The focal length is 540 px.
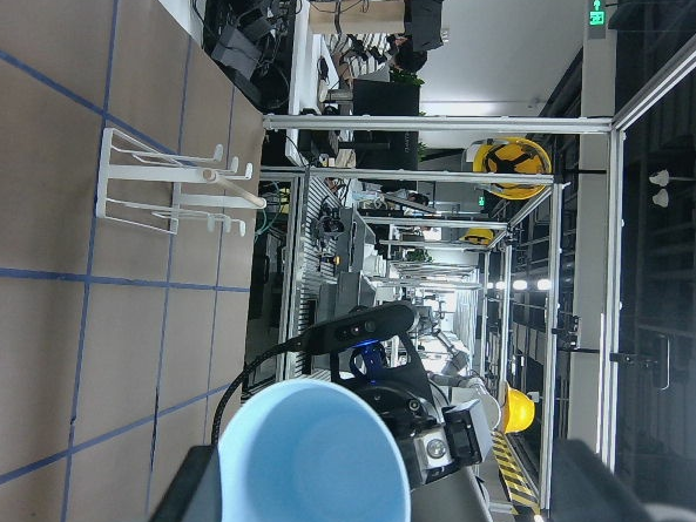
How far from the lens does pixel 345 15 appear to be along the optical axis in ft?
7.31

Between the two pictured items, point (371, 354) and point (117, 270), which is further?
point (117, 270)

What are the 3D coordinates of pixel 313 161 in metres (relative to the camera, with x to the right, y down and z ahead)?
(-0.141, -0.414, 2.252)

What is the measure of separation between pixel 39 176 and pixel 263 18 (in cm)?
81.2

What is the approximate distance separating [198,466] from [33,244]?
0.63m

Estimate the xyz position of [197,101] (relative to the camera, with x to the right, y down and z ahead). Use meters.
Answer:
(-0.298, -0.317, 1.075)

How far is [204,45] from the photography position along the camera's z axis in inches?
48.44

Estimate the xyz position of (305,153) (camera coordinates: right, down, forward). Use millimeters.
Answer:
(-170, -433, 2180)

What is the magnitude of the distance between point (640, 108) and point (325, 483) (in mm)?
1192

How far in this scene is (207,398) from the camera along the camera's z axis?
47.91 inches

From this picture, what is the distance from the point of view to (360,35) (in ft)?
8.34

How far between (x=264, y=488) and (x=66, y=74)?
654mm

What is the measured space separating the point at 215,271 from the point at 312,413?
101.7cm

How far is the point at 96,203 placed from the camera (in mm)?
770

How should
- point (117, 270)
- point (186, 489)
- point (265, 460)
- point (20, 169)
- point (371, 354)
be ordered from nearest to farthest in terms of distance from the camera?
point (186, 489), point (265, 460), point (371, 354), point (20, 169), point (117, 270)

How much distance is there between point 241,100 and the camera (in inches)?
51.70

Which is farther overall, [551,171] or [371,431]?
[551,171]

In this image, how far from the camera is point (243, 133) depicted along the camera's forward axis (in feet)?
4.37

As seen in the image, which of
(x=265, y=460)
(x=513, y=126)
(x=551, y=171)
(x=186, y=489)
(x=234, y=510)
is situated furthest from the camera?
(x=551, y=171)

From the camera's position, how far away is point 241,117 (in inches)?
51.83

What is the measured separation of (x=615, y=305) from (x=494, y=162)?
2.845 ft

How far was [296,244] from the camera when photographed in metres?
2.08

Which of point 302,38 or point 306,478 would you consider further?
point 302,38
